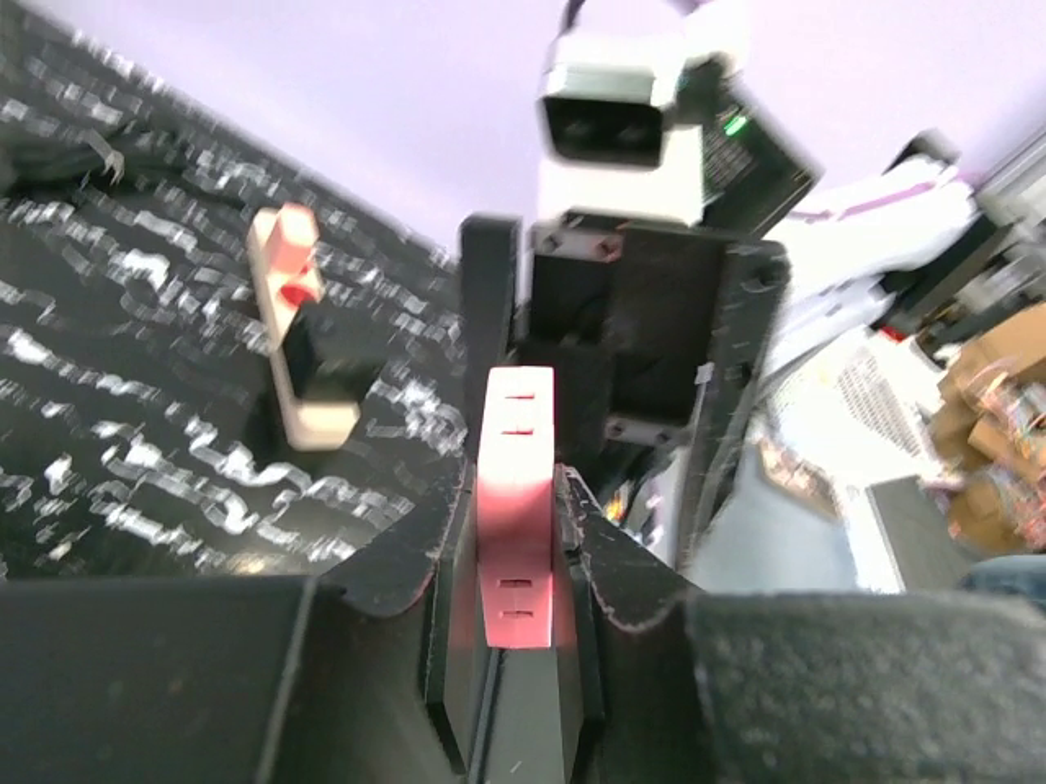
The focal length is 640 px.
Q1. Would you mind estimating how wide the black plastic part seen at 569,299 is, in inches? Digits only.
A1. 1.1

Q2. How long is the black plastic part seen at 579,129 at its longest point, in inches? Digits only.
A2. 1.5

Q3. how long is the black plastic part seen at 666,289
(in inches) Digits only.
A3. 2.6

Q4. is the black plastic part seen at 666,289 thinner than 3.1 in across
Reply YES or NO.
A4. YES.

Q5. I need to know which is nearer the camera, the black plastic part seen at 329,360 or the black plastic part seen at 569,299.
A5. black plastic part seen at 569,299

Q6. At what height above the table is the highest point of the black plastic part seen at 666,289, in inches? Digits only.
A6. 14.1

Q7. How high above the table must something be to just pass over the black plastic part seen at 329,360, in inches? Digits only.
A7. 3.6

